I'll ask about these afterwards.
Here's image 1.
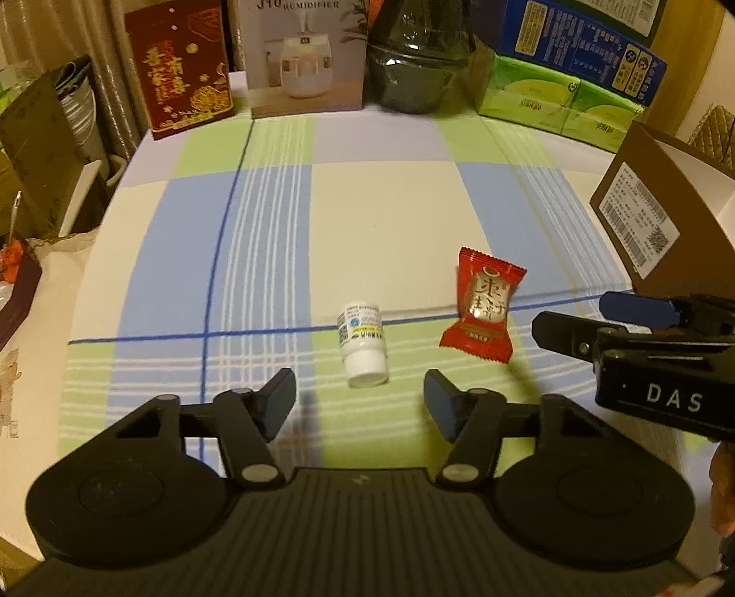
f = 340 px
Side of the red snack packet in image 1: right.
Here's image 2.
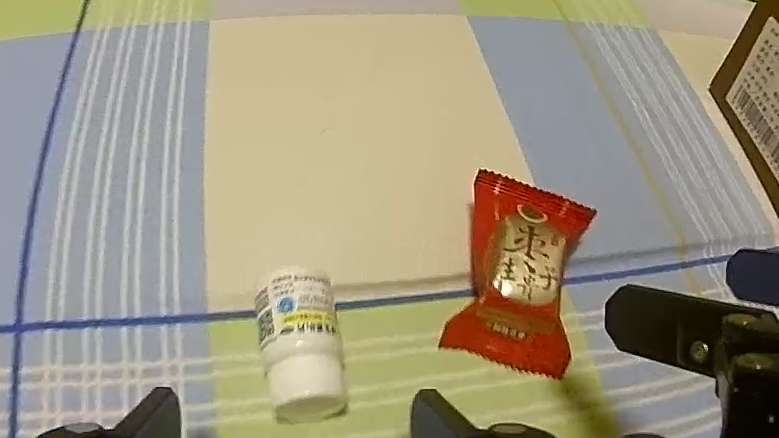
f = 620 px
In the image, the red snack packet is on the right.
